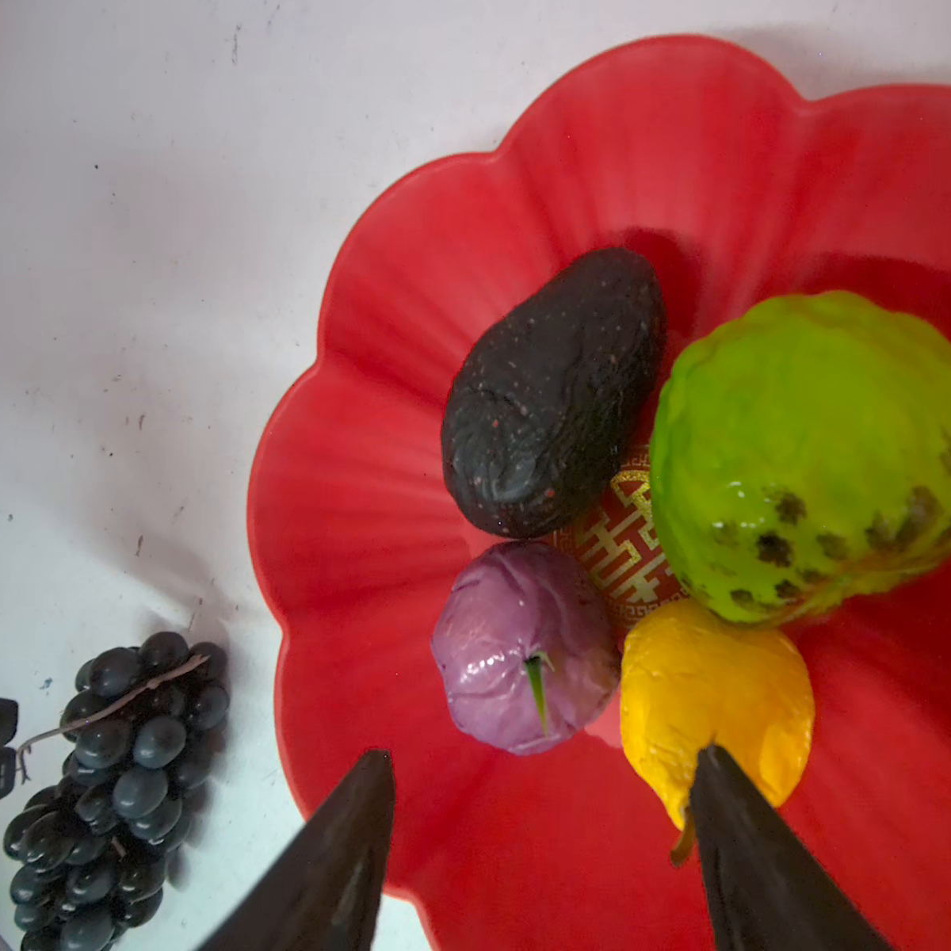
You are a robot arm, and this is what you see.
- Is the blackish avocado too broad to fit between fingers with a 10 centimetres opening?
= No
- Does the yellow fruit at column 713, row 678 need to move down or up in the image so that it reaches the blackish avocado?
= up
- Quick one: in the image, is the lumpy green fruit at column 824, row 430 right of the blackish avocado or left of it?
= right
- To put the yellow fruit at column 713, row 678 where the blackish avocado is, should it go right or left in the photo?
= left
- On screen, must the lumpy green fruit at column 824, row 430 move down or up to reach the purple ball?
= down
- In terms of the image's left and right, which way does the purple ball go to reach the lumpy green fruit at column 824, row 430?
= right
